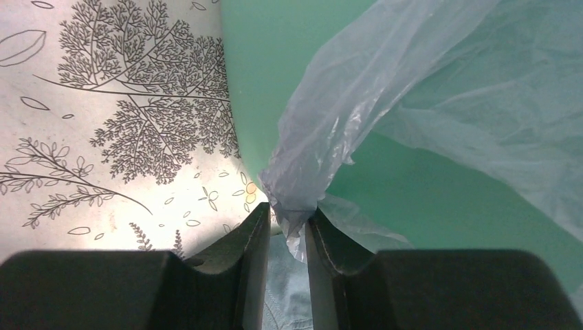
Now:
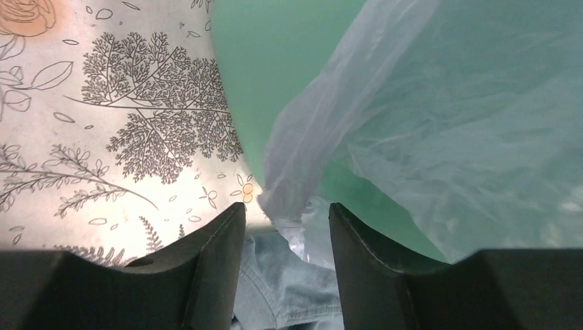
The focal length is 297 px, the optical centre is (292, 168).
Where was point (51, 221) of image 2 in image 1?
[19, 233]
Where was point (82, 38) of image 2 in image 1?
[59, 1]
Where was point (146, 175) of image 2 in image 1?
[139, 175]
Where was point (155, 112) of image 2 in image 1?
[150, 99]
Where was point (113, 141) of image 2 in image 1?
[98, 134]
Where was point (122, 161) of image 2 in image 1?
[110, 159]
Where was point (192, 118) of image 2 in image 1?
[194, 108]
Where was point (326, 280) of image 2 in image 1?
hidden
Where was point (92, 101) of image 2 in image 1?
[72, 83]
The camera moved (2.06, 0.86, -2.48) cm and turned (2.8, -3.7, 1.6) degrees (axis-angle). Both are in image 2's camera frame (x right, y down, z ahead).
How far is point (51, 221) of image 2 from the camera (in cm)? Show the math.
Match in image 1: (19, 233)
Lens distortion: small
Corrected for the turn = (19, 233) rotated by (-2.8, 3.7, -1.6) degrees = (51, 251)
Shift in y = 251 - 221 = 30 px
Pixels from centre = 251 - 168 = 83 px
Depth = (focal length · move down - pixels from centre · move ahead) / shift = (297 · 0.86 - 83 · (-2.48)) / 30 = (255.42 - (-205.84)) / 30 = 461.26 / 30 = 15.4 cm
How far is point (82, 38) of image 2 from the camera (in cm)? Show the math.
Match in image 1: (59, 1)
Lens distortion: small
Corrected for the turn = (59, 1) rotated by (-2.8, 3.7, -1.6) degrees = (90, 32)
Shift in x = 90 - 82 = 8 px, too small to triangulate
Estimated depth ≈ 14.6 cm
